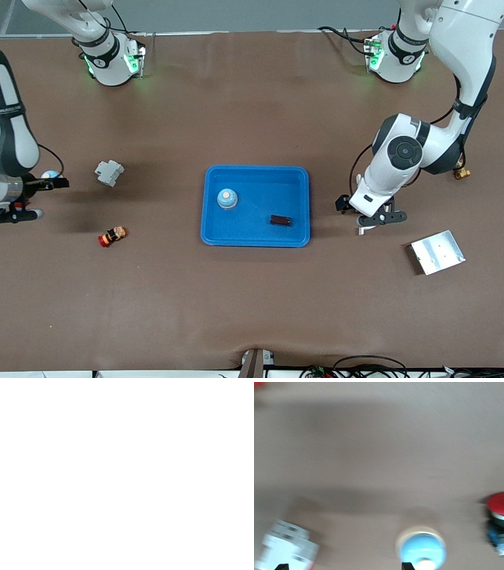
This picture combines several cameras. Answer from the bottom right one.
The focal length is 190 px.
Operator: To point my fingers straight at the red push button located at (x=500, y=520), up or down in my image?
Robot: up
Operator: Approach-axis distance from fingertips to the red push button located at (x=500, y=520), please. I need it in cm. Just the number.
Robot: 6.2
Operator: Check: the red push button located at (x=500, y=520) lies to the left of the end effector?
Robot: nope
